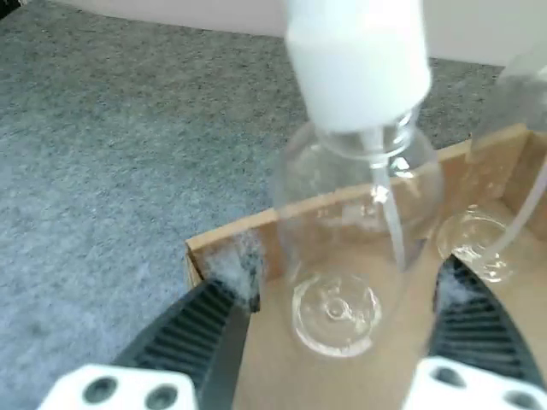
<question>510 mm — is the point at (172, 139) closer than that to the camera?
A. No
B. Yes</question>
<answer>B</answer>
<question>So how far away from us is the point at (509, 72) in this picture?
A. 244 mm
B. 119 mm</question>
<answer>A</answer>
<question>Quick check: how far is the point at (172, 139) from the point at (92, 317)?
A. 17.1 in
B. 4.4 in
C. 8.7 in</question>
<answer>B</answer>
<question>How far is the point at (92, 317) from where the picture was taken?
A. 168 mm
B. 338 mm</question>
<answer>A</answer>
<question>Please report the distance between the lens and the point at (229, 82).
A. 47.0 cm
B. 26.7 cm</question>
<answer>B</answer>
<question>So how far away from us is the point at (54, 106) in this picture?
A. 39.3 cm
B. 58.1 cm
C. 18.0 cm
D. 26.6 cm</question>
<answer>D</answer>
